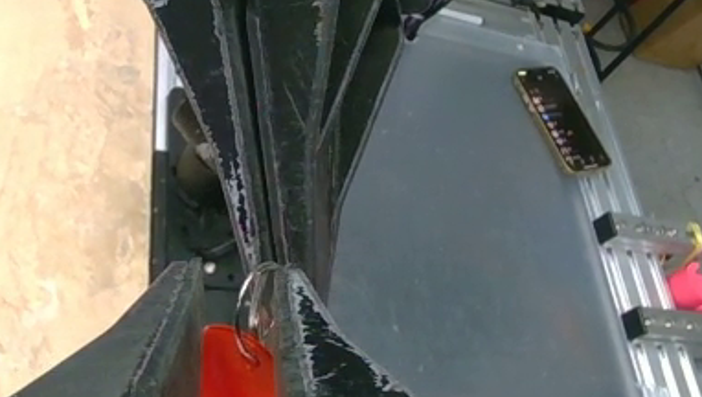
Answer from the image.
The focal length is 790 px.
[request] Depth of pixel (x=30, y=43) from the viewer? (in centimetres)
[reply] approximately 69.7 centimeters
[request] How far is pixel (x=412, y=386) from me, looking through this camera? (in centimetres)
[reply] approximately 71.6 centimeters
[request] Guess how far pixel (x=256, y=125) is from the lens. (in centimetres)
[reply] approximately 15.9 centimeters
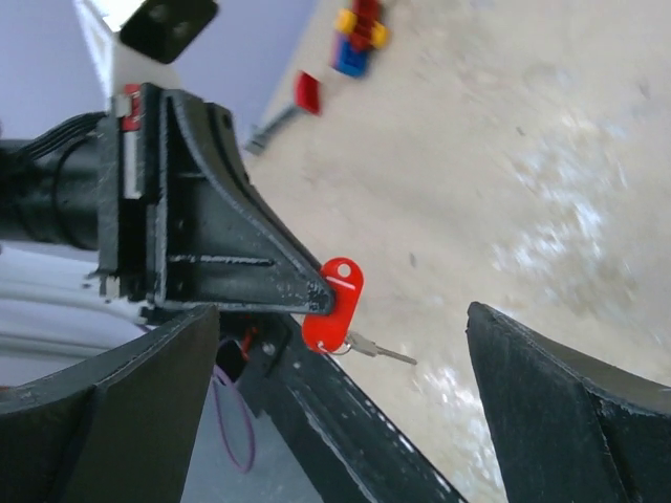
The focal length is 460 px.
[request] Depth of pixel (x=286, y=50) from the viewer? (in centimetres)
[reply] approximately 81.2 centimeters
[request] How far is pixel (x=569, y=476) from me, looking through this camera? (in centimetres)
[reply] approximately 7.7 centimeters
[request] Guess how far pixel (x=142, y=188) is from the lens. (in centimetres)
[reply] approximately 20.0 centimeters
